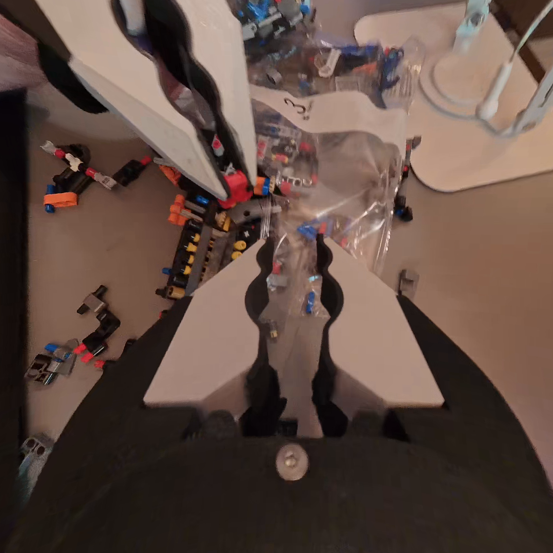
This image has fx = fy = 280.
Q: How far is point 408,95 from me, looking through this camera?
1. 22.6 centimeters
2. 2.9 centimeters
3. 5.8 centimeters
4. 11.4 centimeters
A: 1. 22.6 centimeters
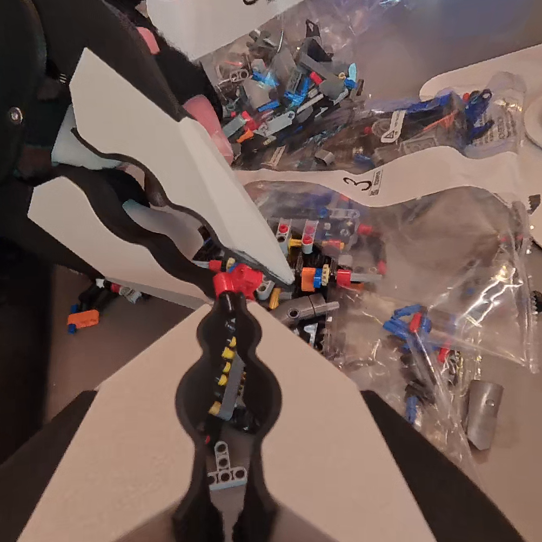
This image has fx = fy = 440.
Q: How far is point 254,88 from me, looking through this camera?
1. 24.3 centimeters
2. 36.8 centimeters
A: 2. 36.8 centimeters
